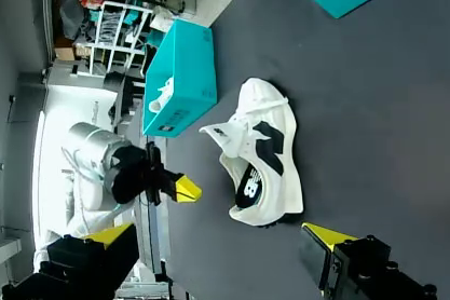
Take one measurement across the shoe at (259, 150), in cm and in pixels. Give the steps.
Real span ≈ 13.6 cm
Edge pixels: (221, 165), (292, 139)
Apparent span = √((292 - 221)² + (165 - 139)²) = 76 px
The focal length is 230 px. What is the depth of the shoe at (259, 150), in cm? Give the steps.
Distance = focal length · real span / apparent span = 230 · 13.6 / 76 = 41.2 cm
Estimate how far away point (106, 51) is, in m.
4.049
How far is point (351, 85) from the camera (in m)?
0.304
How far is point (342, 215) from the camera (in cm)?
30.2
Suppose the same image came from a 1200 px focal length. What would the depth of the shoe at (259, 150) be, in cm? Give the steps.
Distance = focal length · real span / apparent span = 1200 · 13.6 / 76 = 214.7 cm
